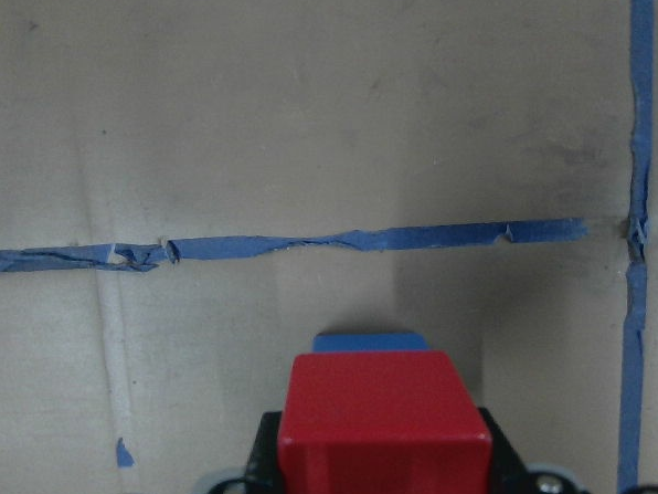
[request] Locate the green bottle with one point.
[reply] Not found.
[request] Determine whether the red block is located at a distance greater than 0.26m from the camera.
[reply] No.
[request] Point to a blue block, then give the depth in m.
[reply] (x=371, y=342), 0.222m
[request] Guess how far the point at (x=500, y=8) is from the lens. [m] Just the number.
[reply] 0.212
